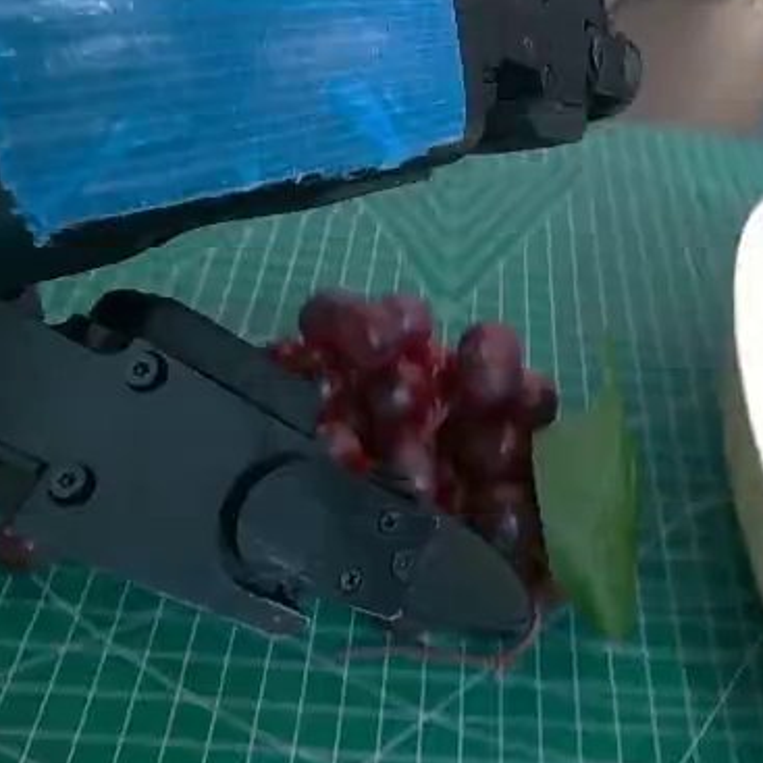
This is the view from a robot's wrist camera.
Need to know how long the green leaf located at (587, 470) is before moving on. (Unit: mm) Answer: Around 51 mm long.
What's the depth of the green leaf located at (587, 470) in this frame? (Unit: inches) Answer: 7.6 in, roughly.
